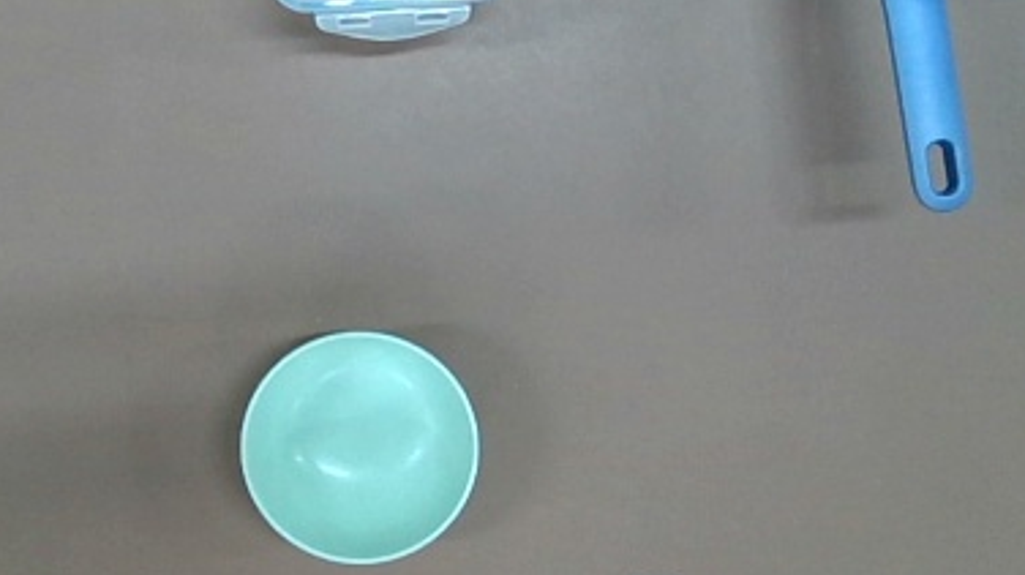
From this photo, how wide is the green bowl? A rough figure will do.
About 136 mm.
